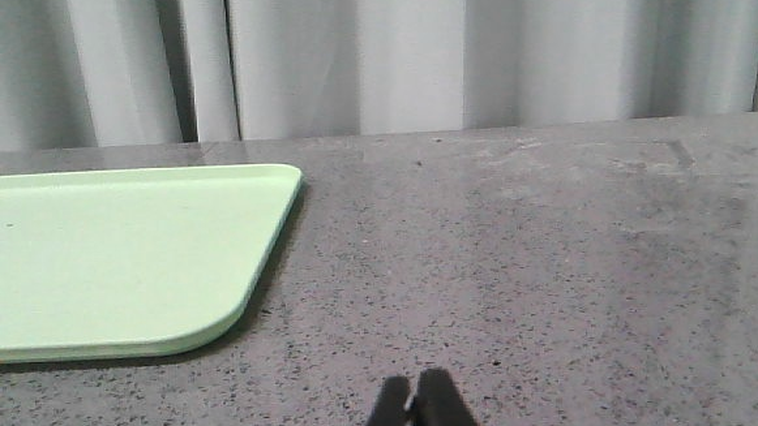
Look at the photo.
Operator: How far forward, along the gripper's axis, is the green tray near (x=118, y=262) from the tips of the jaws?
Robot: 26 centimeters or so.
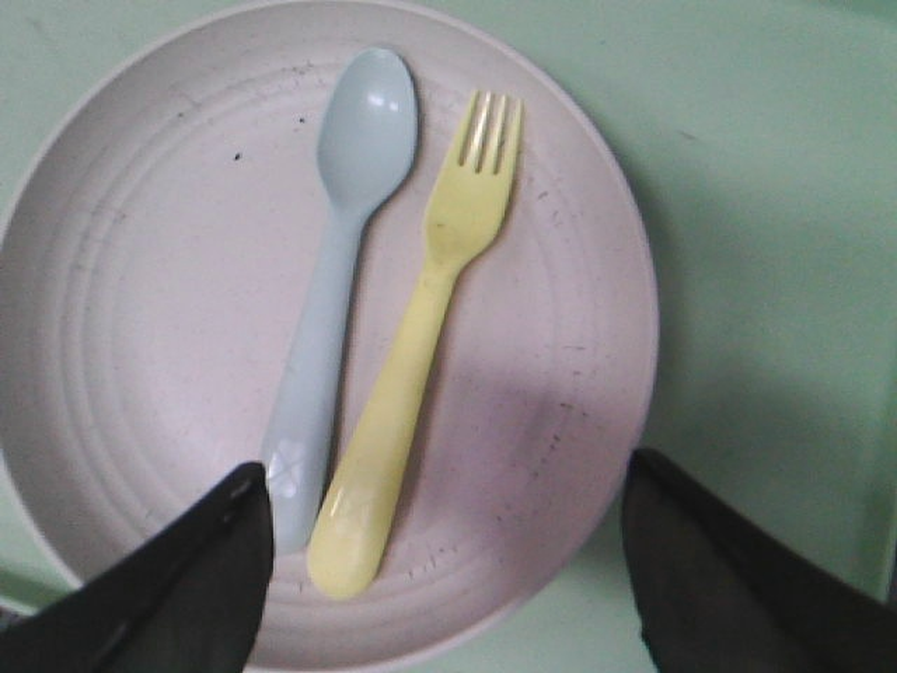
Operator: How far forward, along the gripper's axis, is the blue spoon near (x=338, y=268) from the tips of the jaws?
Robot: 11 centimeters or so.
